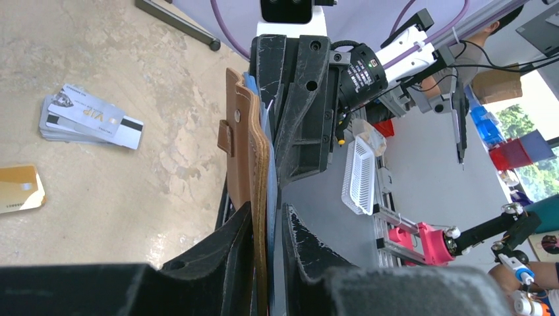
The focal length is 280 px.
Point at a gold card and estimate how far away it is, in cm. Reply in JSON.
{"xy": [22, 190], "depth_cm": 33.4}
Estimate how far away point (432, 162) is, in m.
2.650
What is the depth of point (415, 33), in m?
0.405
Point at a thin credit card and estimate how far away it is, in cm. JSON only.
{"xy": [76, 105], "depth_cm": 40.9}
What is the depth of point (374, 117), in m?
1.539
